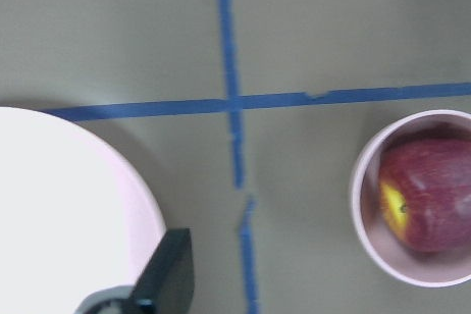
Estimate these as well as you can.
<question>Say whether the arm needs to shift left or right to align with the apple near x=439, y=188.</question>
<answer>right</answer>
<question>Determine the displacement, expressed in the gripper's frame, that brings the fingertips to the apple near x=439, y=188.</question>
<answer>74 millimetres right; 30 millimetres down; 141 millimetres forward</answer>
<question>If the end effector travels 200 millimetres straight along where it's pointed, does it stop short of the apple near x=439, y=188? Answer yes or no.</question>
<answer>no</answer>
